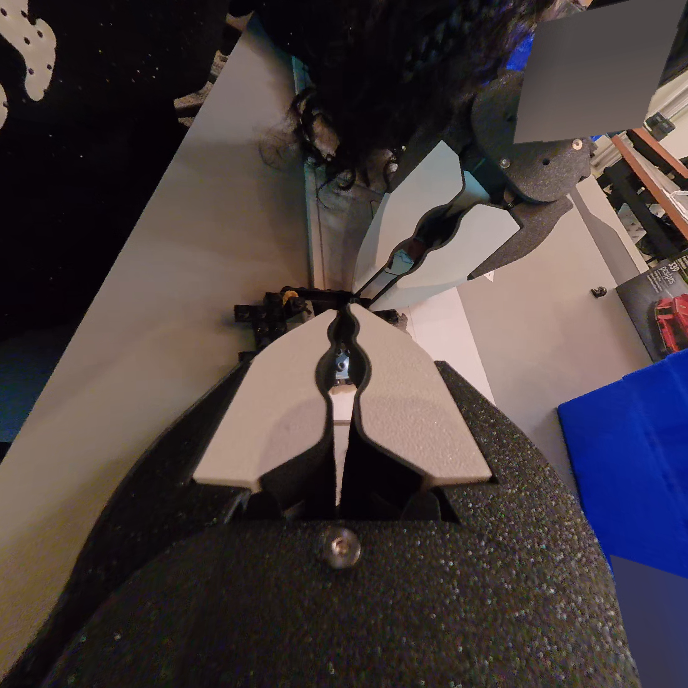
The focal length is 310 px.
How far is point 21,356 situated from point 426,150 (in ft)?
1.00

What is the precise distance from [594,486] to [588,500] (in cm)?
1.0

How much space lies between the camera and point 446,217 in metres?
0.19

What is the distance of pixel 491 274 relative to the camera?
0.962 ft

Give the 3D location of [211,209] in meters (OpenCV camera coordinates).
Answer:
(-0.077, -0.079, 0.177)

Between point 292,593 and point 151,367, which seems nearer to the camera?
point 292,593

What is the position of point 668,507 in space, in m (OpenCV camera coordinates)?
(0.178, 0.089, 0.171)

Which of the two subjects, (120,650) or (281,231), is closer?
(120,650)

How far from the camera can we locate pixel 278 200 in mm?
205

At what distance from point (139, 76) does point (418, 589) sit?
0.807 feet

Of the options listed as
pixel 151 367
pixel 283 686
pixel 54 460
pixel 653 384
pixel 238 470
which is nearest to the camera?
pixel 283 686

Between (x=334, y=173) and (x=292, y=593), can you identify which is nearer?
(x=292, y=593)

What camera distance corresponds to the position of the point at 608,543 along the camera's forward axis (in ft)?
0.63

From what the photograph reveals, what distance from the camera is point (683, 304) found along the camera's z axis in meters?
0.36

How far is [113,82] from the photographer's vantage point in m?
0.15

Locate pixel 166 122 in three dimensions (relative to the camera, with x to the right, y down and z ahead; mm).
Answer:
(-111, -140, 191)

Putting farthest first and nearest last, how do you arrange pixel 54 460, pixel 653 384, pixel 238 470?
pixel 653 384
pixel 54 460
pixel 238 470

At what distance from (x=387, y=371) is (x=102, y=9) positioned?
0.649 feet

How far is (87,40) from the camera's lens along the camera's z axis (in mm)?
131

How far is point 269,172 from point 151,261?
111 mm

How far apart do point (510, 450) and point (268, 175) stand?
21.9 cm

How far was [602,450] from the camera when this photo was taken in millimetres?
211

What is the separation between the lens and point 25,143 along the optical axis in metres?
0.13
